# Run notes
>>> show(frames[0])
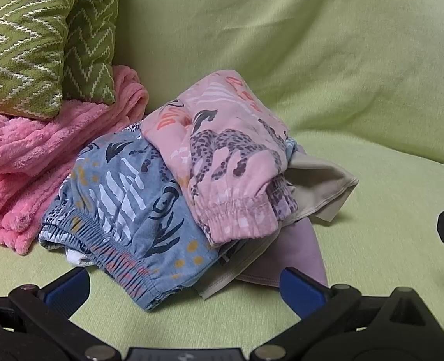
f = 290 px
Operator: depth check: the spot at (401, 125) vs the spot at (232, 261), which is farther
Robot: The spot at (401, 125).
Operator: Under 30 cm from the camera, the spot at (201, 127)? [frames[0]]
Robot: Yes.
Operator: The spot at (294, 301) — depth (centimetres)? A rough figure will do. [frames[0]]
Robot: ~12 cm.
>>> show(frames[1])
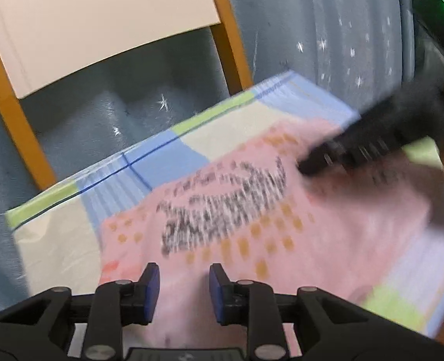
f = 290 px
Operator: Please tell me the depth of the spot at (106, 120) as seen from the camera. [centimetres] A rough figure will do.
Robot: ~42 cm.
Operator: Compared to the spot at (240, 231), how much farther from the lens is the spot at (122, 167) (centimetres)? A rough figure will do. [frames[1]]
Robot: ~15 cm.
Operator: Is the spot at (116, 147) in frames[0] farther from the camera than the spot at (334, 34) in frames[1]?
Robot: No.
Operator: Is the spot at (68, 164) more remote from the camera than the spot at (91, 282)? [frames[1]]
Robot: Yes.
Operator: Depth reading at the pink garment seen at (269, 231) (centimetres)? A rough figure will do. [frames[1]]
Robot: ~18 cm.
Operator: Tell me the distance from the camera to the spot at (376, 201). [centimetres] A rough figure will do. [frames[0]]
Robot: ~37 cm.
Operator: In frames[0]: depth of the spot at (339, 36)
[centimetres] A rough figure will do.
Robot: ~45 cm.
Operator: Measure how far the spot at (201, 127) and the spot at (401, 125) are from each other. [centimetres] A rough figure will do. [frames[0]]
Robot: ~52 cm.
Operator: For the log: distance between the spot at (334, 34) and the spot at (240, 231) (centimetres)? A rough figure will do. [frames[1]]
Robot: ~84 cm.
